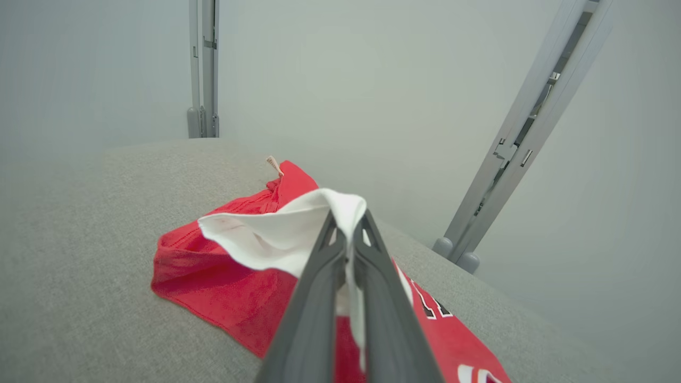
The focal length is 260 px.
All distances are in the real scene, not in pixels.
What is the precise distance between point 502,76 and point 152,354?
63.5 cm

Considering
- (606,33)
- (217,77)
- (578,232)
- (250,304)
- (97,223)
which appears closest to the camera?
(250,304)

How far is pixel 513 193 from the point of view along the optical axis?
53.0cm

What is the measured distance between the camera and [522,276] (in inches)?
21.89

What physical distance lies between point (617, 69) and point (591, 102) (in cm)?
5.8

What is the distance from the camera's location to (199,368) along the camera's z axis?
181 mm

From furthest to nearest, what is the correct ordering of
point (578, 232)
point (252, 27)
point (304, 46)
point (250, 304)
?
point (252, 27) → point (304, 46) → point (578, 232) → point (250, 304)

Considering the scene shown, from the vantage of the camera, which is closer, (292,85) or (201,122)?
(292,85)

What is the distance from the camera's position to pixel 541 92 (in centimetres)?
46.3

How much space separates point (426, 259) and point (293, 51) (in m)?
0.686

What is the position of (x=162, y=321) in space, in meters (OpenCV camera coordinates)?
(-0.140, 0.104, 0.203)

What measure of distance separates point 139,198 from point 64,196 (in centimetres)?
8.2

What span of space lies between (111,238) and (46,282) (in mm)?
61

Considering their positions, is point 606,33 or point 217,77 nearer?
point 606,33

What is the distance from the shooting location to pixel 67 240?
0.809ft

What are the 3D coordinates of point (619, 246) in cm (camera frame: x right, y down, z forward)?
(50.2, 10.2, 44.7)

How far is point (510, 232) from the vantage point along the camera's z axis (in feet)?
1.810

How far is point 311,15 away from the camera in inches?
27.39

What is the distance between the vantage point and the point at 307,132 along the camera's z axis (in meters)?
0.807

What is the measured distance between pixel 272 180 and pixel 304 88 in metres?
0.444

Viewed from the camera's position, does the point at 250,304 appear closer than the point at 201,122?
Yes

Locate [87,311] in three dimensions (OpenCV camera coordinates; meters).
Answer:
(-0.198, 0.096, 0.197)

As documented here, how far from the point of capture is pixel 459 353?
19.9 cm
